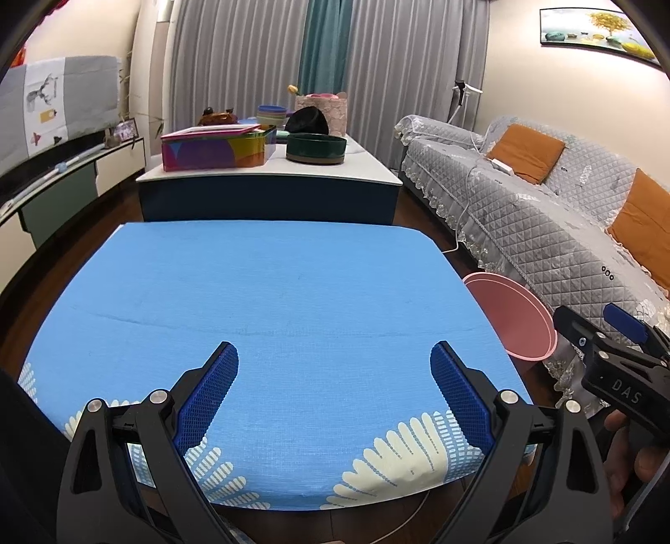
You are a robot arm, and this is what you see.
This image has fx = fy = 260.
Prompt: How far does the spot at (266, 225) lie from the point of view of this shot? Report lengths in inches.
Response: 19.2in

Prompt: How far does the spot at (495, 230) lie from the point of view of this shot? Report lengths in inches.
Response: 33.0in

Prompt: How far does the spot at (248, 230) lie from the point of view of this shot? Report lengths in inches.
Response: 18.4in

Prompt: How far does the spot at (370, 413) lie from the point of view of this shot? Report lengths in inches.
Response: 8.7in

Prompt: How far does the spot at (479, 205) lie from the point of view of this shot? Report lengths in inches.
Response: 36.7in

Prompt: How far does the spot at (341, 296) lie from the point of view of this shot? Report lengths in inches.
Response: 13.9in

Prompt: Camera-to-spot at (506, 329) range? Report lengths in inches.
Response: 20.5in

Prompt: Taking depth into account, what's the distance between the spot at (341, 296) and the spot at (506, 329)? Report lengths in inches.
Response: 18.0in

